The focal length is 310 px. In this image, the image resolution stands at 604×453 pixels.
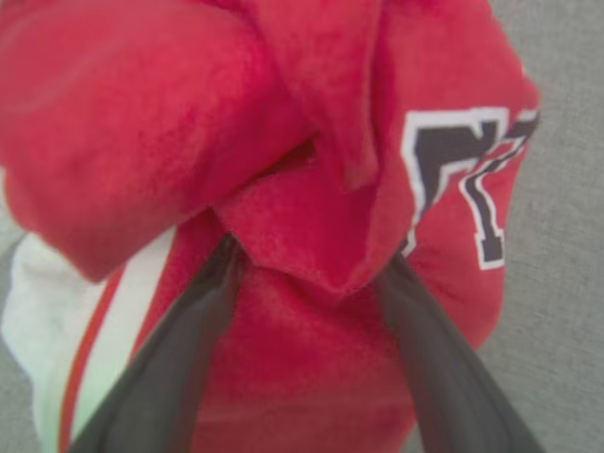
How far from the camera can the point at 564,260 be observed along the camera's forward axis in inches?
4.19

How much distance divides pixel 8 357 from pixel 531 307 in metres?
0.215

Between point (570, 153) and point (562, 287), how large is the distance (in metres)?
0.052

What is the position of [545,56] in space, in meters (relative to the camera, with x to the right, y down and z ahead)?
(0.100, -0.070, 0.116)

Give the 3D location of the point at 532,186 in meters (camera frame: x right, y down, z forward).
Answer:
(0.087, -0.015, 0.110)

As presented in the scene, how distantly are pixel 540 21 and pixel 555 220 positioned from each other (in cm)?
8.6

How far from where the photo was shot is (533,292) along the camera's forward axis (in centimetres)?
10.6

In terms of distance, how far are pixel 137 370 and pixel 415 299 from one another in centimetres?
6.2

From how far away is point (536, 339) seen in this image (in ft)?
0.344

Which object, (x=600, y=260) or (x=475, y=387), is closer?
(x=475, y=387)

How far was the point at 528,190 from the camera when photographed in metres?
0.110

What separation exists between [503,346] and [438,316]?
0.058 meters

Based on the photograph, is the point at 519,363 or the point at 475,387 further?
the point at 519,363

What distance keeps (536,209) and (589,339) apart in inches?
1.98

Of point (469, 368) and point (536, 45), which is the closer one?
point (469, 368)

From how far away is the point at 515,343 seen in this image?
0.105 m

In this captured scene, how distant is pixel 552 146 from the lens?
0.111 m

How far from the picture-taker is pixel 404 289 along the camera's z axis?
0.078 m

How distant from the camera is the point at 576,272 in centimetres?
10.5

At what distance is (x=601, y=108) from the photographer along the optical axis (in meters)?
0.111

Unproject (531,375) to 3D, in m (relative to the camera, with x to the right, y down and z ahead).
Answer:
(0.082, 0.053, 0.104)
